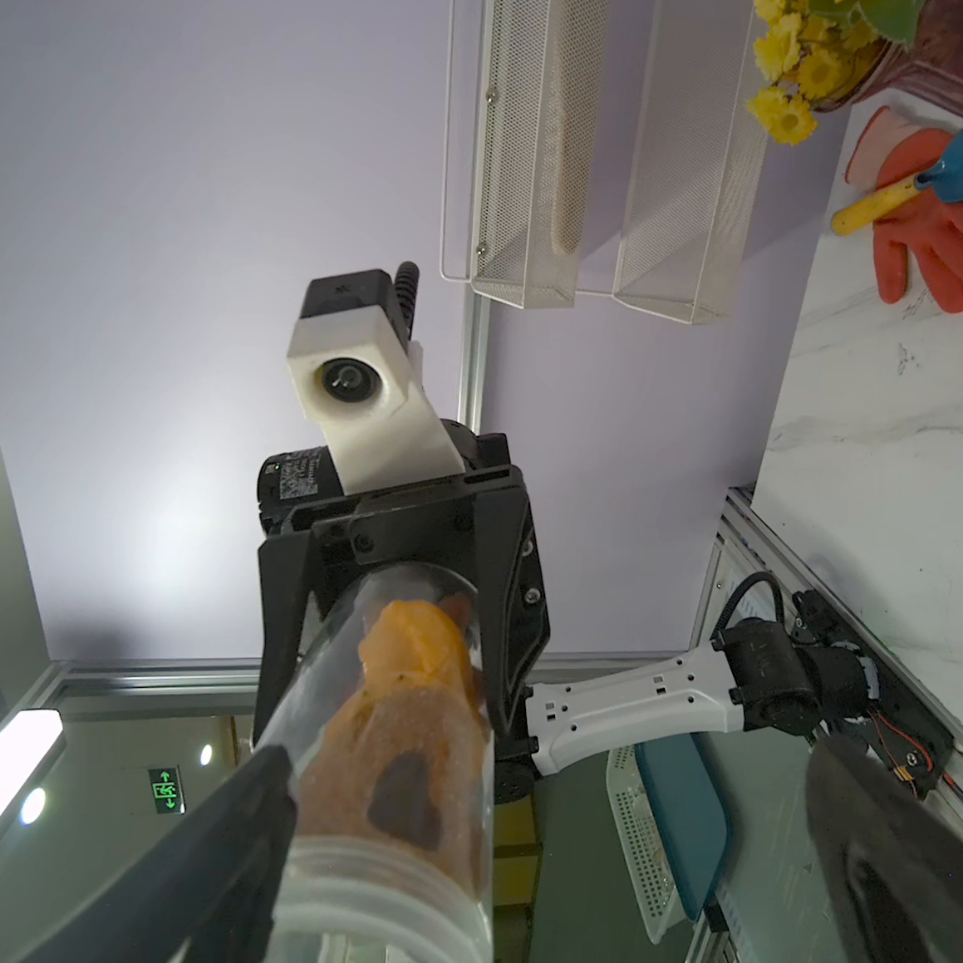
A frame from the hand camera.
distance gripper fingertips→the lid at (387,902)? Tell me briefly. Measured at the fingertips, my distance to the lid at (387,902) is 3.7 centimeters.
